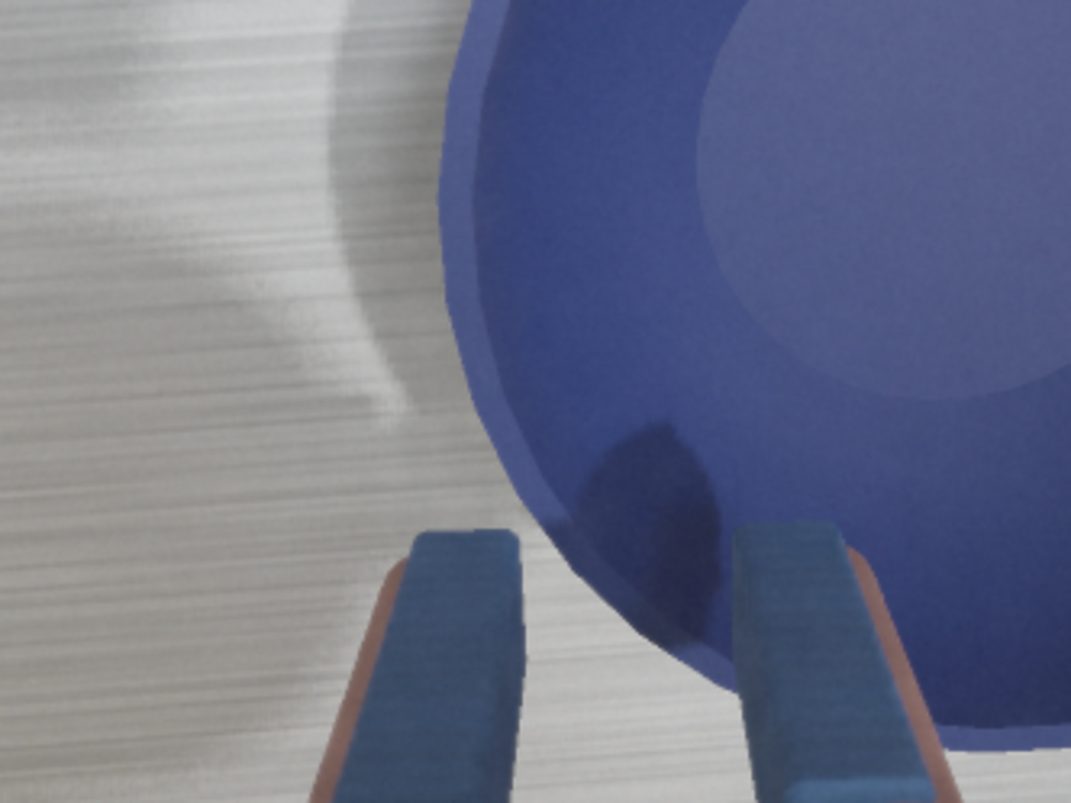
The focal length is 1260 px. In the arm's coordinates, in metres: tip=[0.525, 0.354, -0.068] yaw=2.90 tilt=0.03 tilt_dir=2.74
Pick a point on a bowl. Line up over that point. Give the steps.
Bowl: pixel (1066, 120)
Spot straight below the gripper: (622, 525)
Offset right in the image ≈ 0.053 m
Offset up in the image ≈ 0.036 m
Image right, in the arm's axes = (cos(yaw), sin(yaw)) = (cos(2.90), sin(2.90)) = (-0.971, 0.239)
Image up, in the arm's axes = (-sin(yaw), cos(yaw)) = (-0.239, -0.971)
Move = offset right × image right + offset up × image up = 0.053 × (-0.971, 0.239) + 0.036 × (-0.239, -0.971) = (-0.060, -0.022) m
New position = tip + move = (0.525, 0.354) + (-0.060, -0.022) = (0.465, 0.332) m
Length of the move = √((-0.060)² + (-0.022)²) = 0.064 m
Lined up to begin with (within 0.02 m)? 0.064 ≥ 0.02, so no
